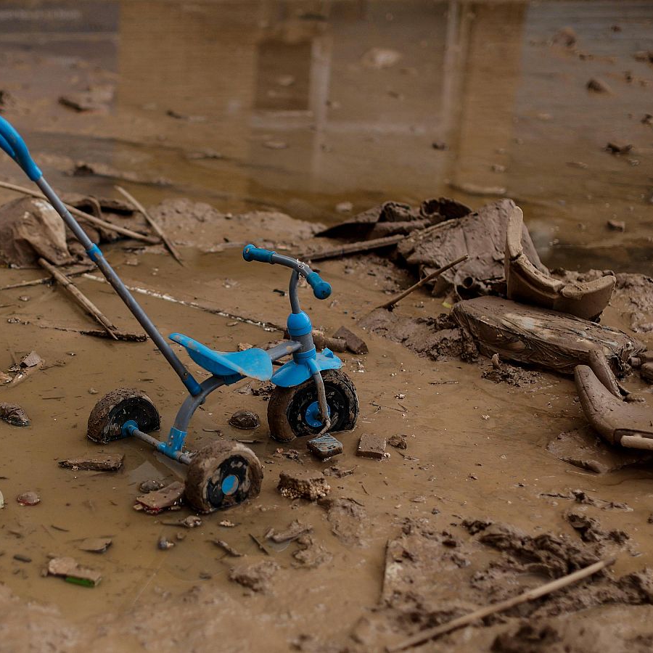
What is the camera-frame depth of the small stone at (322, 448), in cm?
448.4
